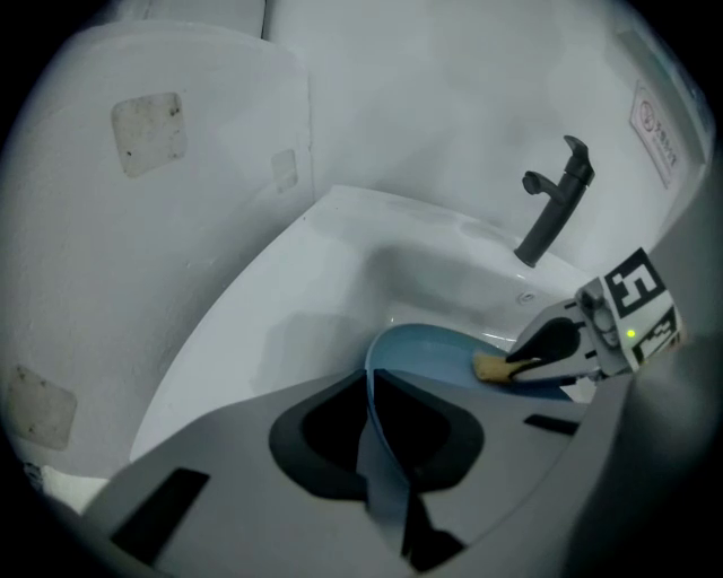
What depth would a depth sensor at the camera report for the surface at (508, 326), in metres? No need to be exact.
0.24 metres
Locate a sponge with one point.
(494, 368)
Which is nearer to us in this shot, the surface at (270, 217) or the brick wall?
not found
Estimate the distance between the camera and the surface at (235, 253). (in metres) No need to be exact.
0.17 metres
